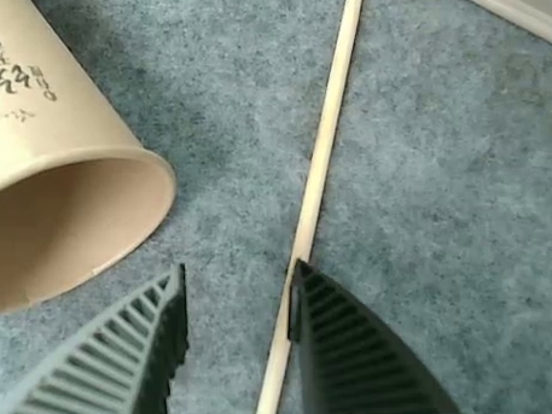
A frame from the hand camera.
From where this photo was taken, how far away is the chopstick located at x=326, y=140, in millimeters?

157 mm, roughly.

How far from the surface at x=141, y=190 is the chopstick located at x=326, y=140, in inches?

Just about 2.1 in.

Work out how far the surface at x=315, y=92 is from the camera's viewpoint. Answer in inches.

Approximately 6.3 in.

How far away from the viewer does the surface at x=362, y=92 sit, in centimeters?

16.1 cm.

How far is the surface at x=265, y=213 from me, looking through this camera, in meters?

0.158 m.

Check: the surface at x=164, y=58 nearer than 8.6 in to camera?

yes

